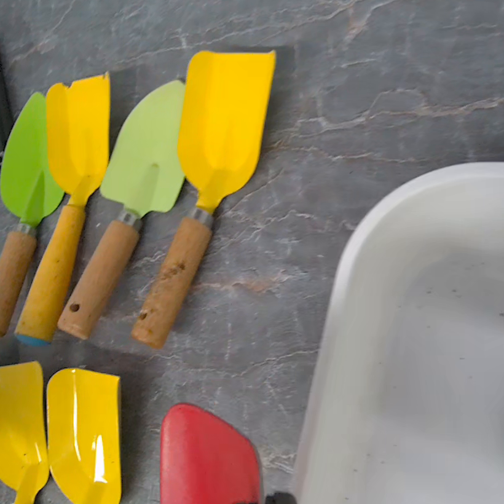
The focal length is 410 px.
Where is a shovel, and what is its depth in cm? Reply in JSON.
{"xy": [77, 104], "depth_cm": 34.2}
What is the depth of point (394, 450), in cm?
20.7
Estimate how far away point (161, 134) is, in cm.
31.3
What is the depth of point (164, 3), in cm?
34.4
